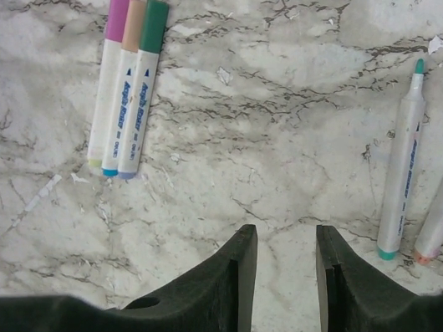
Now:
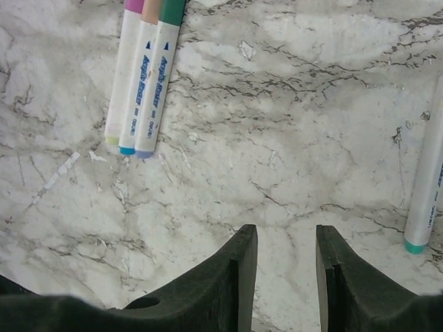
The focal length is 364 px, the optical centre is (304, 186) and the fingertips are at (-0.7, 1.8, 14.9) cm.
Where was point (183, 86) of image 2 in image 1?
[164, 109]
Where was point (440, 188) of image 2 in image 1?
[407, 199]
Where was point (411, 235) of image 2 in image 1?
[383, 243]
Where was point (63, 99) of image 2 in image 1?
[43, 124]
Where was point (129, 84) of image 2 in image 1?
[111, 109]
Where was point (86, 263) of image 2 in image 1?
[70, 283]
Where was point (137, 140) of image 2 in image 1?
[120, 162]
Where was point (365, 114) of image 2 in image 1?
[337, 133]
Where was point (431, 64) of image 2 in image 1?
[394, 88]
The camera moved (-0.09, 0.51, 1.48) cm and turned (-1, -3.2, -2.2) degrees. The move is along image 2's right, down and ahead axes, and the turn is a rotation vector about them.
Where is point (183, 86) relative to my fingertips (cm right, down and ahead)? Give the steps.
In image 1: (164, 109)
Lens distortion: small
Without the rotation = (164, 109) rotated by (1, 3.2, 2.2) degrees = (189, 99)
Disparity in y = 99 - 86 = 13 px
Pixels from centre = 99 - 186 = -87 px
Depth = (focal length * move down - pixels from centre * move ahead) / disparity = (364 * 0.51 - (-87) * 1.48) / 13 = (185.64 - (-128.76)) / 13 = 314.4 / 13 = 24.2 cm
Right of the camera = (x - centre x) * depth / focal length = (183 - 304) * 24.2 / 364 = -8.0 cm
Down from the camera = (y - centre y) * depth / focal length = (86 - 186) * 24.2 / 364 = -6.6 cm
From the fingertips = (right, down, depth) - fingertips = (-8.0, -6.6, 24.2) - (-0.7, 1.8, 14.9) = (-7.3, -8.4, 9.3) cm
Is that point where the fingertips would close? no
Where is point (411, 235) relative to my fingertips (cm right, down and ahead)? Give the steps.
In image 1: (383, 243)
Lens distortion: small
Without the rotation = (383, 243) rotated by (1, 3.2, 2.2) degrees = (402, 241)
Disparity in x = 402 - 411 = -9 px, too small to triangulate
Estimated depth: about 19.3 cm
Right of the camera = (x - centre x) * depth / focal length = (411 - 304) * 19.3 / 364 = 5.7 cm
Down from the camera = (y - centre y) * depth / focal length = (235 - 186) * 19.3 / 364 = 2.6 cm
From the fingertips = (right, down, depth) - fingertips = (5.7, 2.6, 19.3) - (-0.7, 1.8, 14.9) = (6.4, 0.8, 4.4) cm
Is that point where the fingertips would close? no
